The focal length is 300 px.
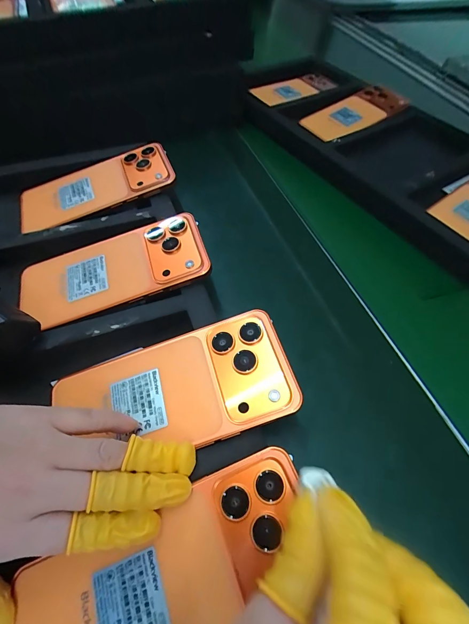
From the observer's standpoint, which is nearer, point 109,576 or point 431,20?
point 109,576

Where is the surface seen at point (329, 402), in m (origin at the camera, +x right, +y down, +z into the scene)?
(0.074, 0.072, 0.235)

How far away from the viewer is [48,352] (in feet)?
0.715

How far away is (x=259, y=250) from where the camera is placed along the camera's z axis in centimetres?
32.3

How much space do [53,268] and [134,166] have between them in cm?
14.0

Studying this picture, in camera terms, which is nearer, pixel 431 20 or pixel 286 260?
pixel 286 260

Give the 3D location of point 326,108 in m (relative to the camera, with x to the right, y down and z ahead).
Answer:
(0.142, -0.313, 0.460)

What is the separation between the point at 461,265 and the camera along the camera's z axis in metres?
0.327

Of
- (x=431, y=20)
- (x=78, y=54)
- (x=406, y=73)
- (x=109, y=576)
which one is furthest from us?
(x=431, y=20)

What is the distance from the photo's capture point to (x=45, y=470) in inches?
5.72

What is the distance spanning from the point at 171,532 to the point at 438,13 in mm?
1228

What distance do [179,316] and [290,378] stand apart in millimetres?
100

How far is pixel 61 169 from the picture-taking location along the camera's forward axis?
0.337 metres

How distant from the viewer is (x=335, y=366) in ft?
0.826

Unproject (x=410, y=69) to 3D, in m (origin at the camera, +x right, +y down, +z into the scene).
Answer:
(0.343, -0.474, 0.583)

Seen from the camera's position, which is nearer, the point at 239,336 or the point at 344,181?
the point at 239,336

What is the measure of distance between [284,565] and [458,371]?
31.61 inches

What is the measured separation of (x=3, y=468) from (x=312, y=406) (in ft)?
0.626

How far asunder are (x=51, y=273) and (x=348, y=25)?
0.859 m

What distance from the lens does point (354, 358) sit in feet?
0.840

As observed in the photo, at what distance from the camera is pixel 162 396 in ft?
0.657

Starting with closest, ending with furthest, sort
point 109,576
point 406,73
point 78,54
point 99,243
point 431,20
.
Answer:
point 109,576 < point 99,243 < point 78,54 < point 406,73 < point 431,20

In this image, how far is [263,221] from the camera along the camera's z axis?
34.1 cm
